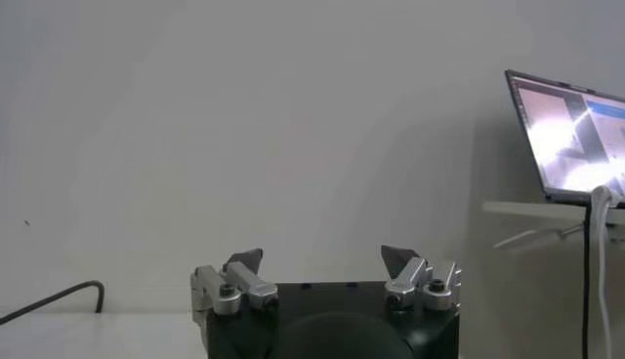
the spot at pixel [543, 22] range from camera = 67cm
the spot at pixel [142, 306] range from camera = 50cm
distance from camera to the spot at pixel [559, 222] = 44cm
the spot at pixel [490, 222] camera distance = 63cm
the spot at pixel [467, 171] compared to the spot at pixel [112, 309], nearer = The spot at pixel [112, 309]
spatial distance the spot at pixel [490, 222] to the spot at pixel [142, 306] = 64cm
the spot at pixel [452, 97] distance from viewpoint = 62cm
